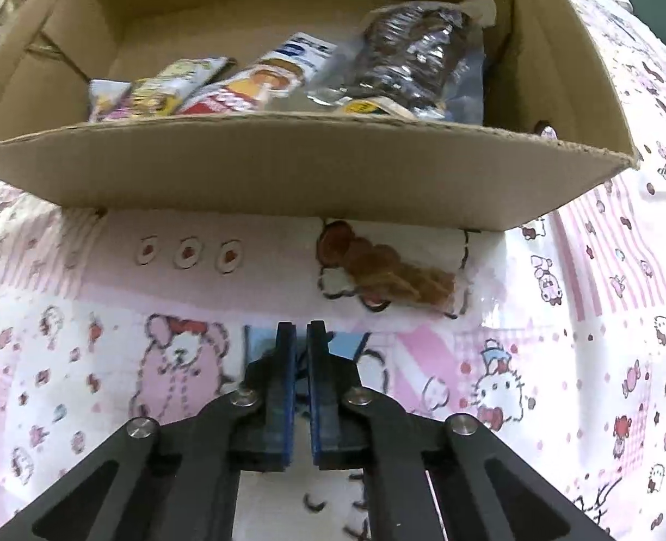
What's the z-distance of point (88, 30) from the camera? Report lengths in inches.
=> About 5.8 in.
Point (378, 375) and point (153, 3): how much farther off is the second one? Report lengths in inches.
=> About 1.6 in.
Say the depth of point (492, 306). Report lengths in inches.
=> About 5.9 in.
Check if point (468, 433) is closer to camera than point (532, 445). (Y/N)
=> Y.
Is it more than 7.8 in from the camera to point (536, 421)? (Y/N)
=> N.
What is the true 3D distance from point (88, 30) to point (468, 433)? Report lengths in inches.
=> About 12.1 in.
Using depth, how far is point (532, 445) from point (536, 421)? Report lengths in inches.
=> About 0.4 in.
